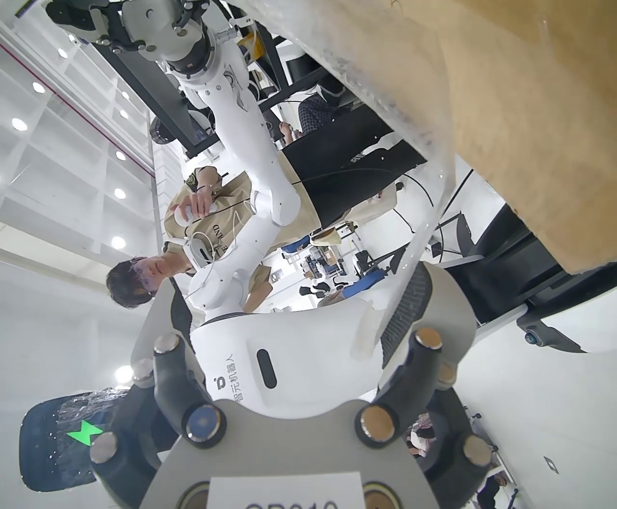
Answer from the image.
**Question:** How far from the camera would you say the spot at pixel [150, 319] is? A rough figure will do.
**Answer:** 9 cm.

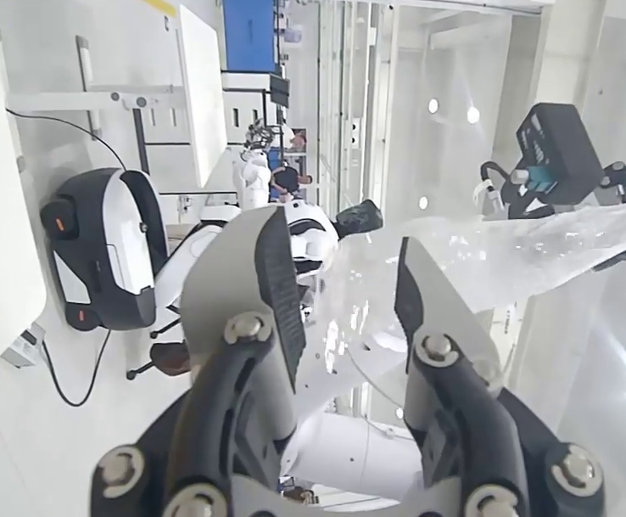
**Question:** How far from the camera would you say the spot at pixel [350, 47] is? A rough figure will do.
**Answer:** 682 cm.

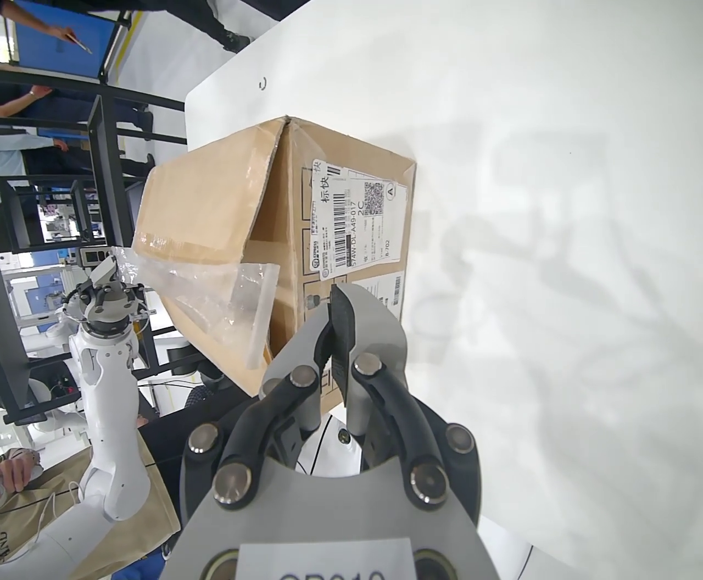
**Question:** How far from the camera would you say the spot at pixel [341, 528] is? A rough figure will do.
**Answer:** 5 cm.

